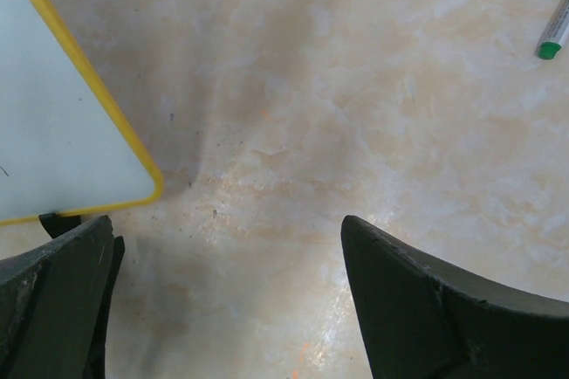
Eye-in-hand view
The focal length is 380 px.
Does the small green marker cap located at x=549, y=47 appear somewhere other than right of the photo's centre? no
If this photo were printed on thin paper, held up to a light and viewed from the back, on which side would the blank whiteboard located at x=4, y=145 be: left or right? right
